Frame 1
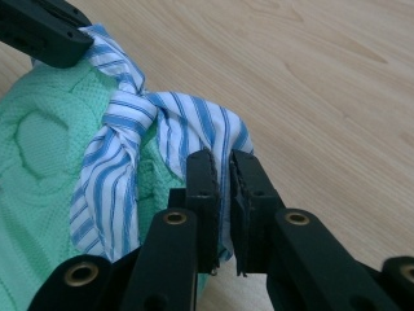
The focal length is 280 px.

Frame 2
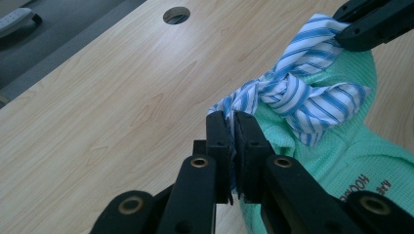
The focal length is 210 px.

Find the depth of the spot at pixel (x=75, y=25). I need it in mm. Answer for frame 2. approx. 1316 mm
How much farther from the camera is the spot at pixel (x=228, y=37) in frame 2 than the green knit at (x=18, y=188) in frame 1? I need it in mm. 191 mm
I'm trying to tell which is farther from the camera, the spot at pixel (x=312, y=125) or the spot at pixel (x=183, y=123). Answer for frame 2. the spot at pixel (x=183, y=123)
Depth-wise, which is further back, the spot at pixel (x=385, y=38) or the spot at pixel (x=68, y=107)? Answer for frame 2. the spot at pixel (x=68, y=107)
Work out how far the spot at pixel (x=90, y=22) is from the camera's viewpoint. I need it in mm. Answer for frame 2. approx. 1309 mm
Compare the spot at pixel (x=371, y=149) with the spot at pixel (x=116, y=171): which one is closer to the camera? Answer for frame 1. the spot at pixel (x=116, y=171)
